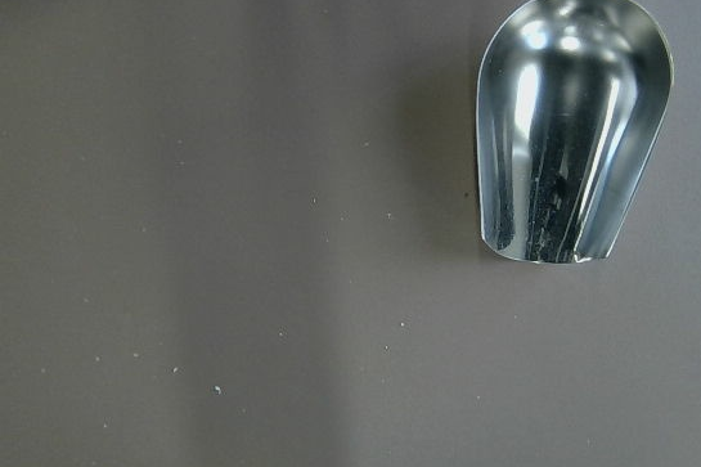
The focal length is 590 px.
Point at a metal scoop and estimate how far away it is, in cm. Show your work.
Pixel: (575, 68)
Edges: (488, 46), (666, 100)
Apparent size = sqrt((666 - 488)^2 + (100 - 46)^2) = 186 px
Real size ≈ 9.4 cm
Depth = focal length * real size / apparent size = 590 * 9.4 / 186 = 29.8 cm
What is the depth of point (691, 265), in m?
0.34
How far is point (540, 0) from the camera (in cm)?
28.8
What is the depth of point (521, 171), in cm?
32.2
